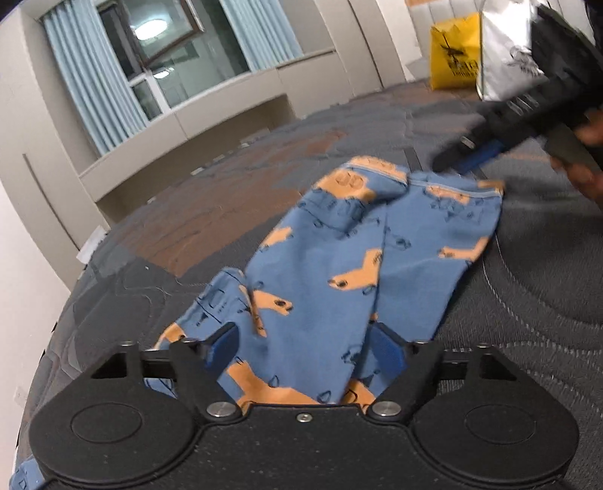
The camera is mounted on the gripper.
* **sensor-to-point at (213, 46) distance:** 184.7 centimeters.
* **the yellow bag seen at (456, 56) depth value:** 62.2 centimeters.
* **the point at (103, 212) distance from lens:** 141.6 centimeters.
